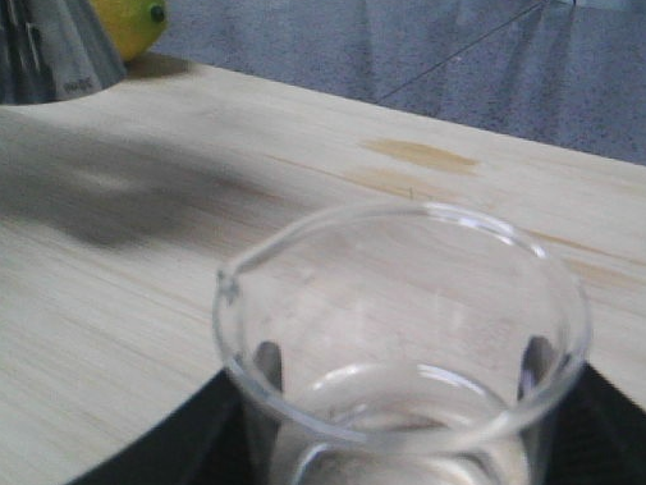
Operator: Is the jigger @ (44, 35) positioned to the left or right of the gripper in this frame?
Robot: left
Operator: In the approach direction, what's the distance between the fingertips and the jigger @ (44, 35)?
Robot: about 0.079 meters
